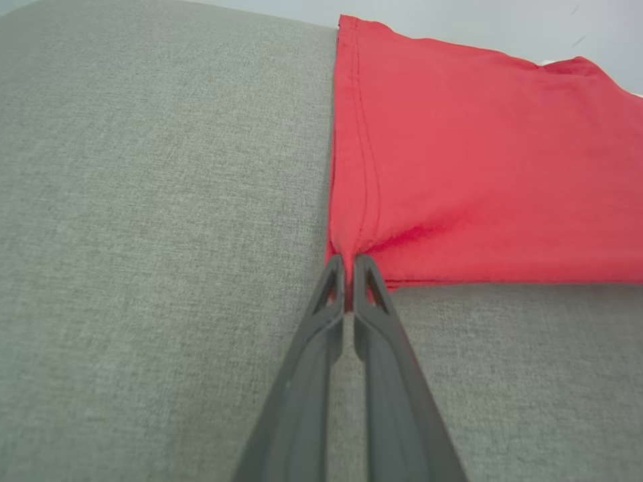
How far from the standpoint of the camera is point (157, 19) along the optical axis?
258mm

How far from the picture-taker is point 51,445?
102mm

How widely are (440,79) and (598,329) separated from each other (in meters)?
0.181

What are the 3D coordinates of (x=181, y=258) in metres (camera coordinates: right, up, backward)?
(-0.056, -0.007, -0.134)

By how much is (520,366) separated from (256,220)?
4.85 inches

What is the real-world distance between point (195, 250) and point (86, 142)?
8.9 centimetres

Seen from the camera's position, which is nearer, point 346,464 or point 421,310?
point 346,464

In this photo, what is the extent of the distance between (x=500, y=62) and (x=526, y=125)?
0.304 feet

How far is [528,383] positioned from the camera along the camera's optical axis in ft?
0.395

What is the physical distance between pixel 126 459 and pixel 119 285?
0.058 m

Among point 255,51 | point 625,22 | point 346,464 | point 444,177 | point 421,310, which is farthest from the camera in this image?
point 625,22

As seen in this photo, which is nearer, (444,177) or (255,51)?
(444,177)

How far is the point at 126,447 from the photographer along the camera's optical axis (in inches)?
4.09

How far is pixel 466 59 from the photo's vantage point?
0.825 ft

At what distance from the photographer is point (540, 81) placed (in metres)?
0.239

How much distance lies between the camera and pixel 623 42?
40.7 centimetres

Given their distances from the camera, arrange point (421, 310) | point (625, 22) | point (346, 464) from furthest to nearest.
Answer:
point (625, 22) > point (421, 310) > point (346, 464)

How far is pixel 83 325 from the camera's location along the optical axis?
0.119 metres

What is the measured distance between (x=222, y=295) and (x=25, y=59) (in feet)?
0.738

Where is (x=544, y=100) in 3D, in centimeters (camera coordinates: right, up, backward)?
(16.2, 10.3, -22.3)

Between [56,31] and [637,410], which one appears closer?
[637,410]

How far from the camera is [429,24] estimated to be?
42.2cm

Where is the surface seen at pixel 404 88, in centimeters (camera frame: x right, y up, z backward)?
(5.5, 10.1, -21.1)
